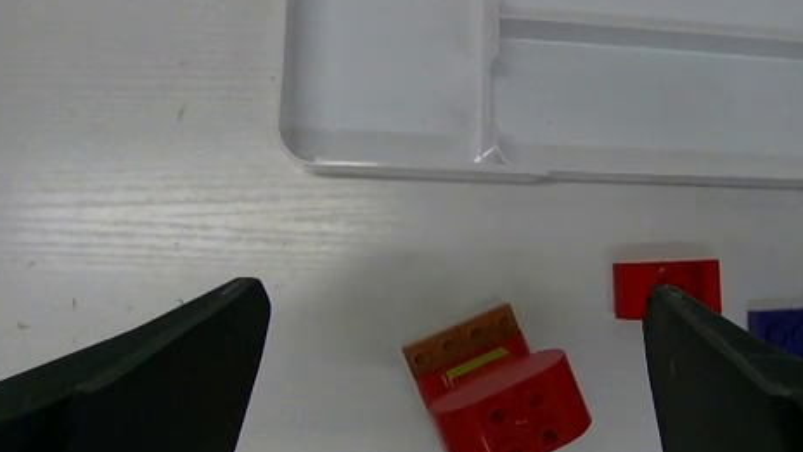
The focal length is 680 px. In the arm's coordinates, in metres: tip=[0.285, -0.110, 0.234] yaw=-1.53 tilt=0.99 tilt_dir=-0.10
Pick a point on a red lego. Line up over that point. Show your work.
Red lego: at (506, 404)
Spot straight below the gripper: (383, 287)
Offset right in the image ≈ 0.043 m
Offset up in the image ≈ -0.046 m
Image right, in the arm's axes = (cos(yaw), sin(yaw)) = (cos(-1.53), sin(-1.53)) = (0.041, -0.999)
Image up, in the arm's axes = (-sin(yaw), cos(yaw)) = (0.999, 0.041)
Move = offset right × image right + offset up × image up = 0.043 × (0.041, -0.999) + (-0.046) × (0.999, 0.041) = (-0.044, -0.045) m
Target = tip + move = (0.285, -0.110) + (-0.044, -0.045) = (0.241, -0.155) m
Distance to move = √((-0.044)² + (-0.045)²) = 0.063 m
Lined up before moving (within 0.02 m)? 0.063 ≥ 0.02, so no
